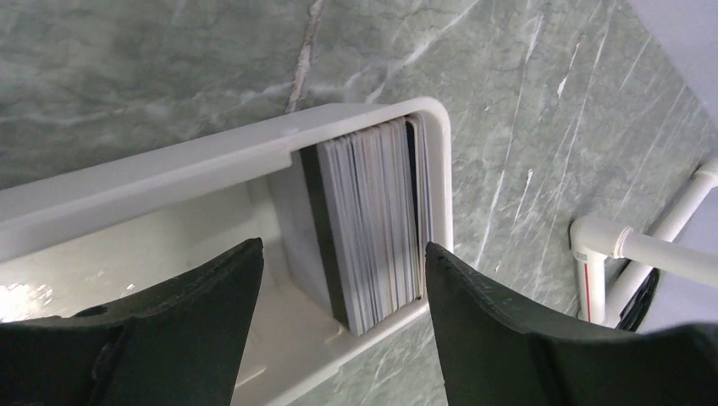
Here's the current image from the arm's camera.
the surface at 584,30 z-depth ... 28.4 cm
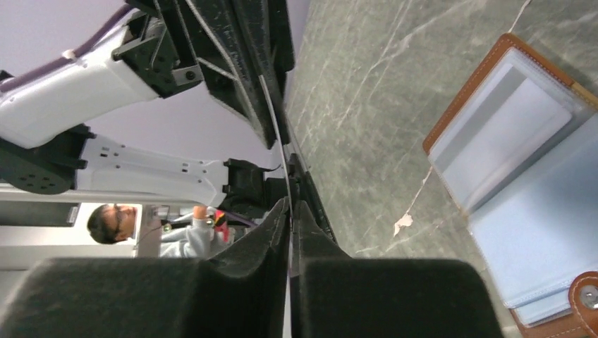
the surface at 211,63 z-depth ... 17.3 cm
